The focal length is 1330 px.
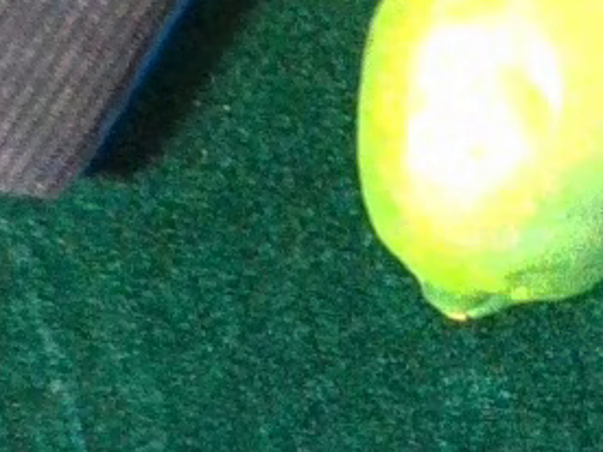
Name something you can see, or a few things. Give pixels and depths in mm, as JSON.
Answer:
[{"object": "ball", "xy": [523, 86], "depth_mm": 231}]

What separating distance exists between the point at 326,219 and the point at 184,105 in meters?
0.040

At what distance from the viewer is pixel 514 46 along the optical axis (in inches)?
9.10

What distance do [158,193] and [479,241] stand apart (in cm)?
9.0

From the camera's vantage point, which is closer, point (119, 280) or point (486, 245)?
point (486, 245)

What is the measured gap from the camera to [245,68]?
0.294 meters

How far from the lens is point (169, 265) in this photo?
0.305 m

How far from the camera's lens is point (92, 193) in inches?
11.96

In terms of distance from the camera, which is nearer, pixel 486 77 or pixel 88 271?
pixel 486 77

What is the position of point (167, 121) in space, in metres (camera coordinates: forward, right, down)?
(0.299, -0.030, -0.023)

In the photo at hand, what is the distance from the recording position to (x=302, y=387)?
308 mm

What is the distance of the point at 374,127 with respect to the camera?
0.817 ft

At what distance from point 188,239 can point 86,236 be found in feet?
0.076

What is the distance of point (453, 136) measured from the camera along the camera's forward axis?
23.5cm

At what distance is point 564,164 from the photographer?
0.231 metres

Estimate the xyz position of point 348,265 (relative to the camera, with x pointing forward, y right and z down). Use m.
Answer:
(0.301, 0.011, 0.009)

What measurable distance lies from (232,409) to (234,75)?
0.077 m

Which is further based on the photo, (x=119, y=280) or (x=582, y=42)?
(x=119, y=280)
